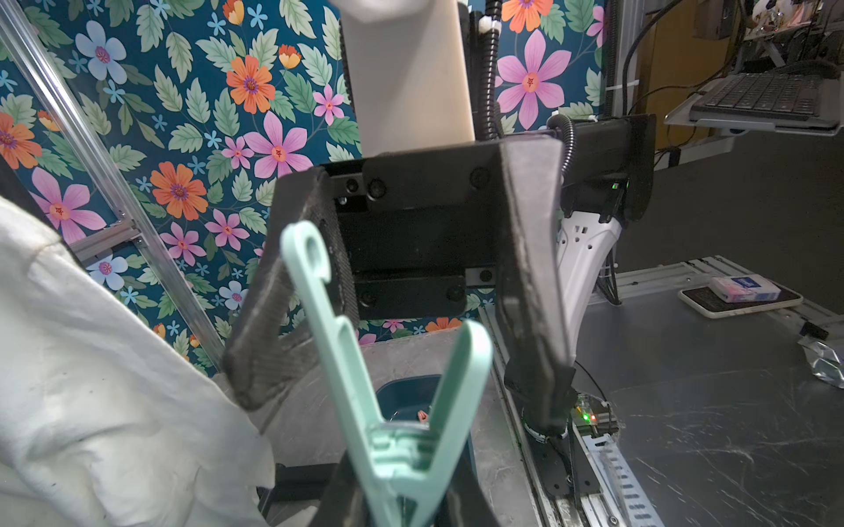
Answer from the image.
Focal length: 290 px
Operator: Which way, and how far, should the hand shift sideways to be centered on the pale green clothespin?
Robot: 0.1 centimeters left.
